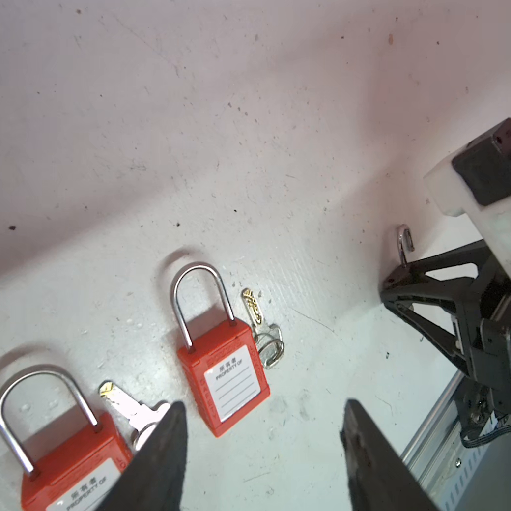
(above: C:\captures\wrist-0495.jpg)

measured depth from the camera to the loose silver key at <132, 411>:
17 centimeters
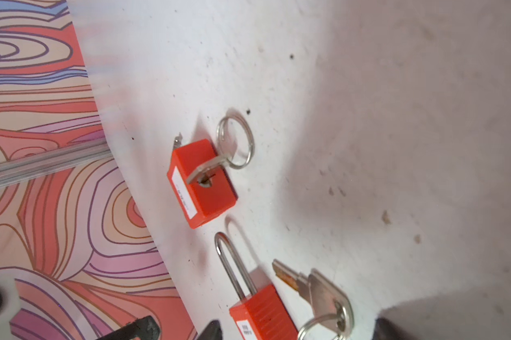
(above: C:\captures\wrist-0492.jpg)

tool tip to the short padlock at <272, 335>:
6 centimeters
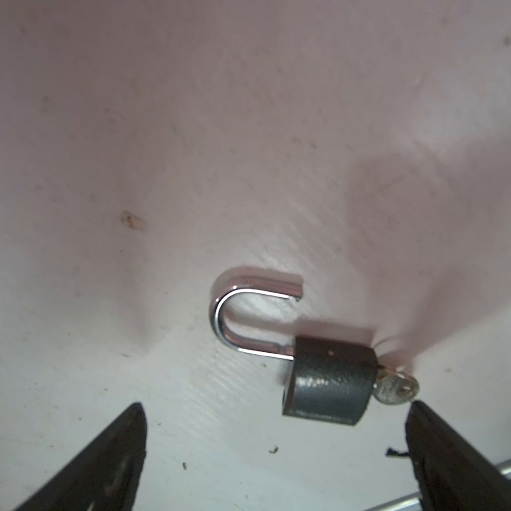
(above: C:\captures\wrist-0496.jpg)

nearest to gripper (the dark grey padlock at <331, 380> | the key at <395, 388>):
the dark grey padlock
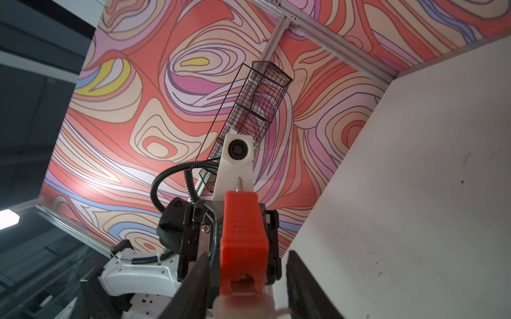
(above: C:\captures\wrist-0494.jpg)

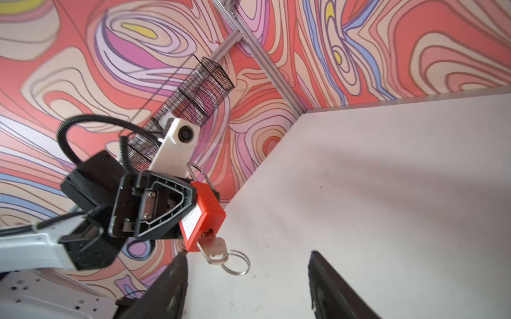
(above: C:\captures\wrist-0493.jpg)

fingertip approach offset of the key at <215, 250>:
3 centimeters
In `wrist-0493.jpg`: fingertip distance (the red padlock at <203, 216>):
6 centimeters
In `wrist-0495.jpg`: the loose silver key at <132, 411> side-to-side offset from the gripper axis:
7 centimeters left
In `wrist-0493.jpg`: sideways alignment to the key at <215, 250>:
2 centimeters left
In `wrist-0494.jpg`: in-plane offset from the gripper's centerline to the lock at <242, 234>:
0 centimeters left; 2 centimeters up
